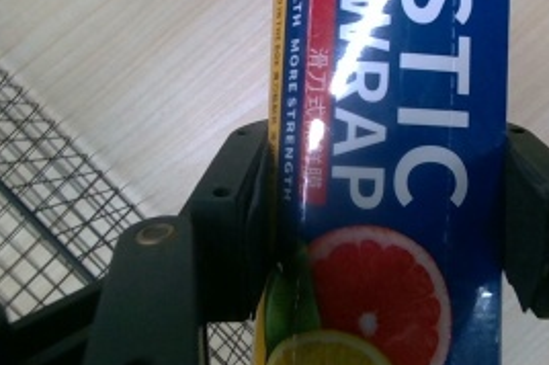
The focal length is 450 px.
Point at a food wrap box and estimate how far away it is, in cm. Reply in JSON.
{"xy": [379, 300], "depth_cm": 8.1}
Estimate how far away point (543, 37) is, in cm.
24.8
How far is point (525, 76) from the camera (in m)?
0.249
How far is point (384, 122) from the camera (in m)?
0.085
